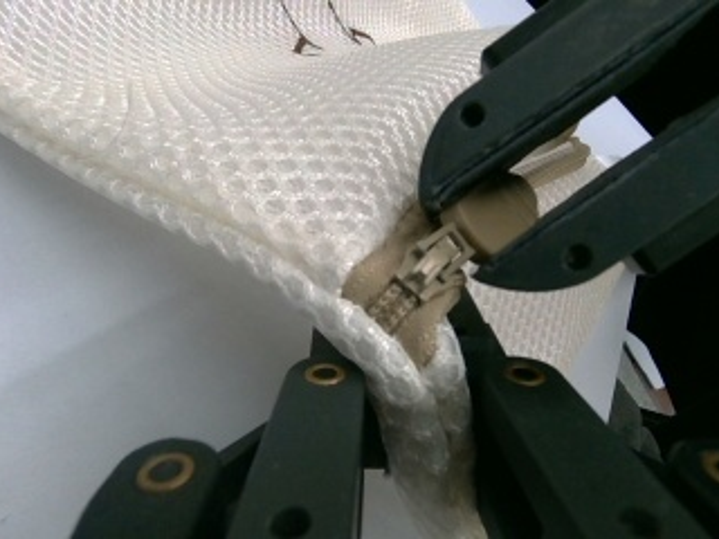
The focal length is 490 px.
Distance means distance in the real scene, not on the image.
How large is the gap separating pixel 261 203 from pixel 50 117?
4.1cm

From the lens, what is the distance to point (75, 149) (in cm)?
7.5

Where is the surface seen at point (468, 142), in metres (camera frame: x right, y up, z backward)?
(0.013, 0.015, -0.057)

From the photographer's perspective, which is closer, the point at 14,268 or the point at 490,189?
the point at 490,189

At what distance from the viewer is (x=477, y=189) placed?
0.061 meters

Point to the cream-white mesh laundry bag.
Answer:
[207, 124]

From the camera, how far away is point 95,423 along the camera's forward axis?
83 millimetres

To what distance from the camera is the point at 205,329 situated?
104 millimetres

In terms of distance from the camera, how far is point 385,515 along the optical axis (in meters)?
0.099

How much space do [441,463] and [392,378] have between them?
1.5 cm

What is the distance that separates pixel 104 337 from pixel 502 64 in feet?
0.268

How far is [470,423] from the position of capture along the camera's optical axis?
66 millimetres

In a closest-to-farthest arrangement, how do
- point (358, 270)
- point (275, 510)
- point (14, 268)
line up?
1. point (275, 510)
2. point (358, 270)
3. point (14, 268)

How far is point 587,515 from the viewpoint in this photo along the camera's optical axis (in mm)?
42

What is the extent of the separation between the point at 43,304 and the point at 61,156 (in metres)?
0.029

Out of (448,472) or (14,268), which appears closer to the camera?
(448,472)

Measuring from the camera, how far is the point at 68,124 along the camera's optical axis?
0.076 m

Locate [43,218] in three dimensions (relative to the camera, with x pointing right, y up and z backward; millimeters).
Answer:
(-63, 10, -95)
